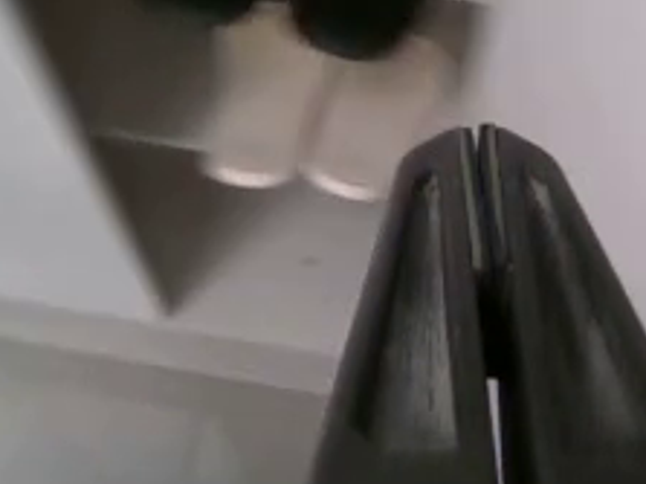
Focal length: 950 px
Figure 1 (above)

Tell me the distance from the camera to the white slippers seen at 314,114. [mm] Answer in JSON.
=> {"result_mm": 732}
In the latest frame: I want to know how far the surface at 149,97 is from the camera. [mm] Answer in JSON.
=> {"result_mm": 742}
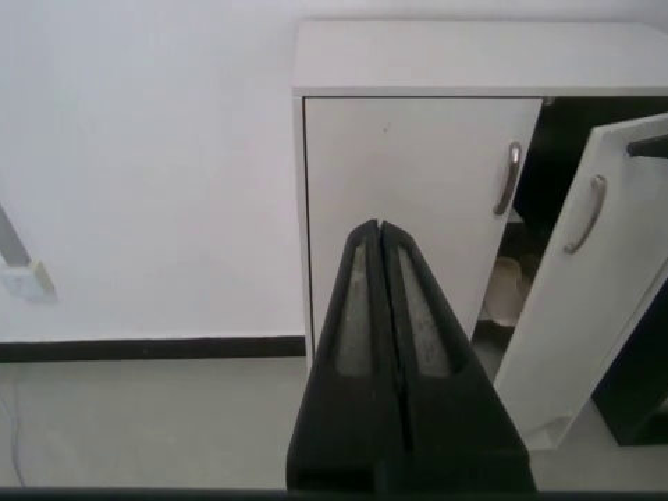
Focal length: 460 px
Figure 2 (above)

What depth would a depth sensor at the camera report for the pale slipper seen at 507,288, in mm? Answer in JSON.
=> {"result_mm": 748}
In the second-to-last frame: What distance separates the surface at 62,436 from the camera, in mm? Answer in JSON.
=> {"result_mm": 1113}
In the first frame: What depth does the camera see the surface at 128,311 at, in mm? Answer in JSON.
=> {"result_mm": 974}
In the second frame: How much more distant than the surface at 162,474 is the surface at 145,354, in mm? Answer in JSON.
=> {"result_mm": 165}
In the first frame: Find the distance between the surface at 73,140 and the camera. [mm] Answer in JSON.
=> {"result_mm": 699}
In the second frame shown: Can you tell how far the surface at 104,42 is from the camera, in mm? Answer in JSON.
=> {"result_mm": 614}
